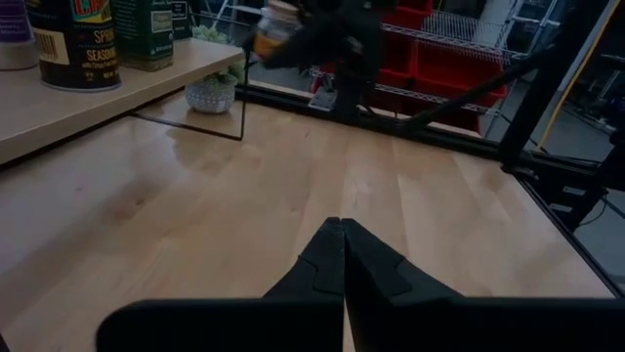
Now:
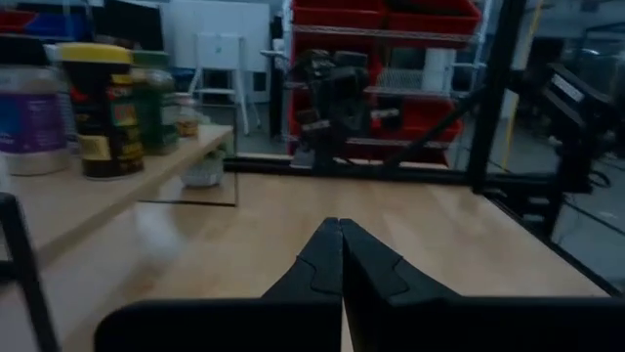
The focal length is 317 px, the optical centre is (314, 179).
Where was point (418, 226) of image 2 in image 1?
[432, 197]
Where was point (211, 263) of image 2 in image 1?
[199, 199]
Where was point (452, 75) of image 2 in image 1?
[509, 31]
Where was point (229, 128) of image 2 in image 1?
[240, 51]
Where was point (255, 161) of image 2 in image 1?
[271, 94]
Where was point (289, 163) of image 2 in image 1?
[307, 102]
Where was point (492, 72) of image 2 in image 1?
[567, 31]
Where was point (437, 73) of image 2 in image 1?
[494, 26]
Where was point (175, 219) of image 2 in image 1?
[173, 143]
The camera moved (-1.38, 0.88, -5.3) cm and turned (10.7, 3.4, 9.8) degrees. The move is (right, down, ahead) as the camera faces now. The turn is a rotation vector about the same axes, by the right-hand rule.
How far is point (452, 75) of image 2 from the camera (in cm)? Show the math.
In image 1: (509, 31)
Lens distortion: small
Corrected for the turn = (509, 31) rotated by (-10.7, -3.4, -9.8) degrees = (451, 75)
Shift in x = 451 - 452 = -1 px, too small to triangulate
Depth by eye: about 241.2 cm
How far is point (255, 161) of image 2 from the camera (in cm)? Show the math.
In image 1: (271, 94)
Lens distortion: small
Corrected for the turn = (271, 94) rotated by (-10.7, -3.4, -9.8) degrees = (245, 164)
Shift in x = 245 - 255 = -10 px
Pixels from centre = 245 - 314 = -69 px
Depth = (focal length * move right - pixels from centre * move ahead) / shift = (317 * (-1.38) - (-69) * (-5.3)) / (-10) = (-437.46 - 365.7) / (-10) = -803.16 / (-10) = 80.3 cm
